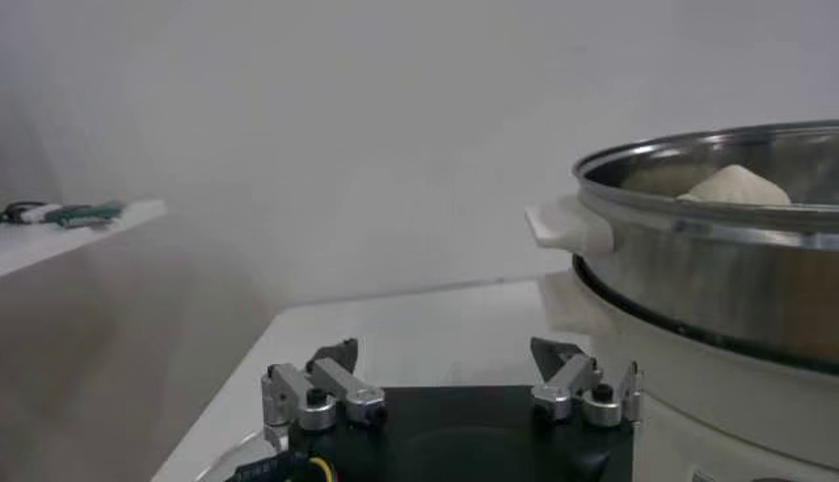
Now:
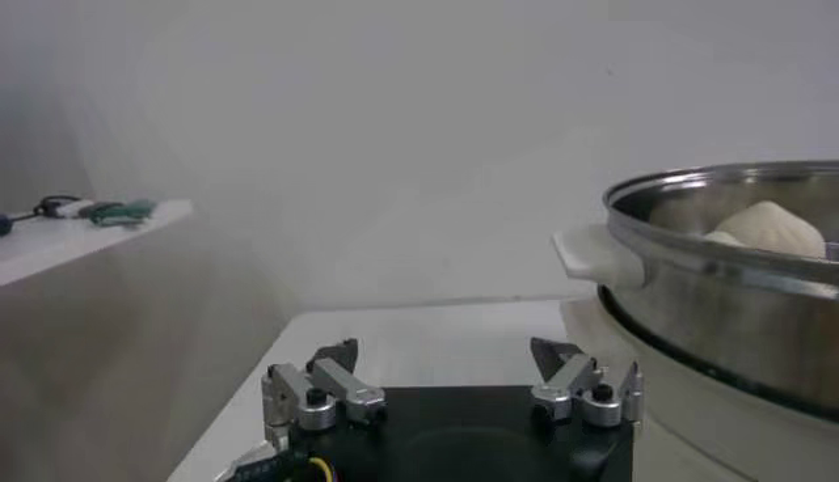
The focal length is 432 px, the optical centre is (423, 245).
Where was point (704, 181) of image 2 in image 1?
[674, 149]
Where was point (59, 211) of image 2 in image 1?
[24, 216]
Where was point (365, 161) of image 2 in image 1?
[339, 150]
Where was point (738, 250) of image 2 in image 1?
[701, 204]
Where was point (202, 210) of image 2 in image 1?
[176, 209]
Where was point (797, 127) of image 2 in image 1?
[764, 95]
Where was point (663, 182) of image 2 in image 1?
[635, 153]
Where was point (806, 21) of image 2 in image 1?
out of view
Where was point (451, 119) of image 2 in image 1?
[424, 103]
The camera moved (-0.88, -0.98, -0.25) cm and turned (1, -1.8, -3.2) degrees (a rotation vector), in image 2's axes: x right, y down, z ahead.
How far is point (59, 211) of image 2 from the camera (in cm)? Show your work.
Same point in image 1: (24, 216)
Lens distortion: small
With the camera's turn undone = (24, 216) rotated by (-1, 1.8, 3.2) degrees = (51, 203)
Shift in x = 51 - 59 = -8 px, too small to triangulate
Depth by eye: about 54.4 cm
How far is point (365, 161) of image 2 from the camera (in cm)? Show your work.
Same point in image 1: (339, 150)
Lens distortion: small
With the camera's turn undone = (339, 150) rotated by (-1, 1.8, 3.2) degrees = (358, 154)
Shift in x = 358 - 365 = -7 px, too small to triangulate
Depth by eye: about 63.0 cm
